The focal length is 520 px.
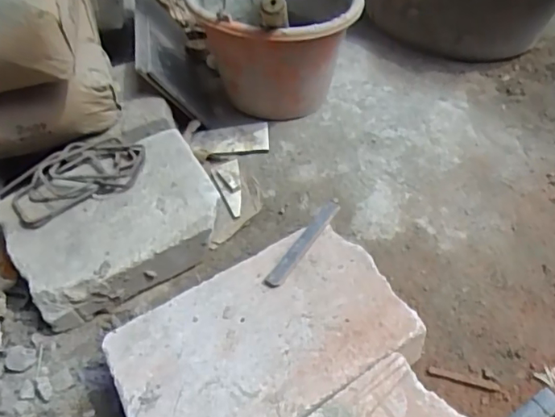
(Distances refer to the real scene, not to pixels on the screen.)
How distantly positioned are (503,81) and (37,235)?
0.911 meters

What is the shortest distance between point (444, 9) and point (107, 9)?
665 mm

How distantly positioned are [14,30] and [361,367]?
1.782 feet

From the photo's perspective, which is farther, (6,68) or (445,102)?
(445,102)

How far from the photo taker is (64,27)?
679mm

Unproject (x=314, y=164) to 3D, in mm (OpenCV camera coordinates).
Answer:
(60, -70, 825)

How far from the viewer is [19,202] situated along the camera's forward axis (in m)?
0.717

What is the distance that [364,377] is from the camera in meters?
0.529

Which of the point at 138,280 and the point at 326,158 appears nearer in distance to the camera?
the point at 138,280

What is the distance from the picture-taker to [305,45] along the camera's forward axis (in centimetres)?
73.5

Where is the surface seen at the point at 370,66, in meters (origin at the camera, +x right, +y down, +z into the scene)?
(0.187, -0.286, 1.024)

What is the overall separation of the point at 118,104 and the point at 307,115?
0.312 m

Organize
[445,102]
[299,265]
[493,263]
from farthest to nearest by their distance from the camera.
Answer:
[445,102]
[493,263]
[299,265]

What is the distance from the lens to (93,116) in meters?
0.780

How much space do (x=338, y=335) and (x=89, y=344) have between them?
0.322m

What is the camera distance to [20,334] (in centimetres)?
68.7

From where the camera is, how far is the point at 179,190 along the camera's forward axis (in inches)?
28.15

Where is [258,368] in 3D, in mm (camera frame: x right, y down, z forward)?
(-18, 166, 554)

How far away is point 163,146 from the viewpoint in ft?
2.548

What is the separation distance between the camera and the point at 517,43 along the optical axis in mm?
1084

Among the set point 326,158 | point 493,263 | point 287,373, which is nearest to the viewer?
point 287,373

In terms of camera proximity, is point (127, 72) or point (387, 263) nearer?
point (387, 263)

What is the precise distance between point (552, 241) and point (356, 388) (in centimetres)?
40.8
